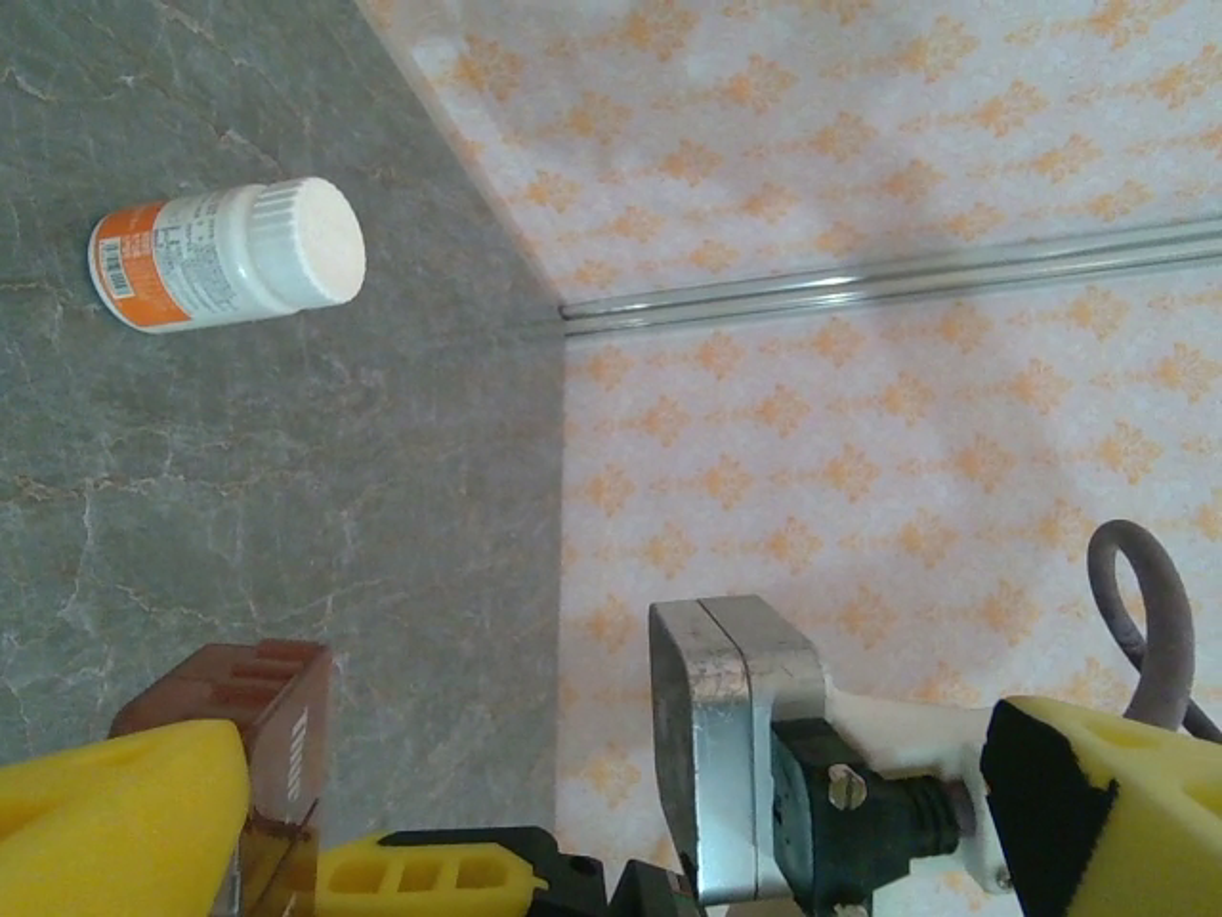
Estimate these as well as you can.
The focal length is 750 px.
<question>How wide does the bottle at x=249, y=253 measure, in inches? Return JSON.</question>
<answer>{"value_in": 1.6}</answer>
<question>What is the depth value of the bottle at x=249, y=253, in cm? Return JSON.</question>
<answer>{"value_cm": 23.6}</answer>
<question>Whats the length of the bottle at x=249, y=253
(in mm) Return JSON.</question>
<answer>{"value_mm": 91}</answer>
